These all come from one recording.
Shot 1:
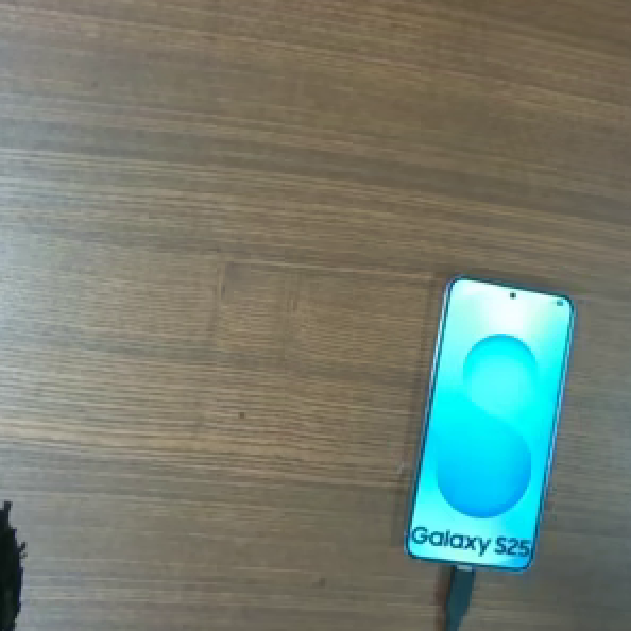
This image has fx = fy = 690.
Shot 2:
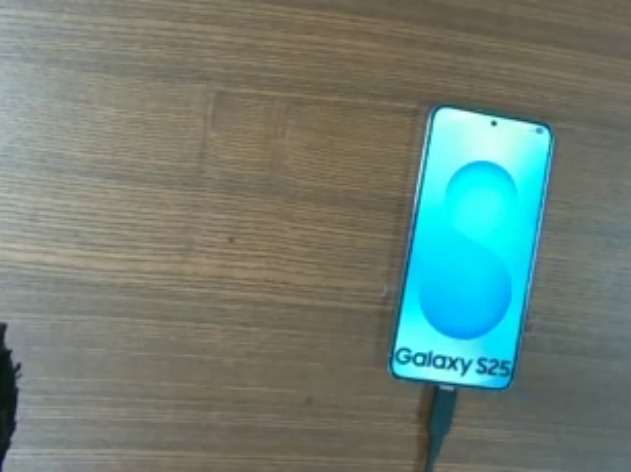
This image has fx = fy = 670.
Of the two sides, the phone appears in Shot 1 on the right.
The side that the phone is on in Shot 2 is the right.
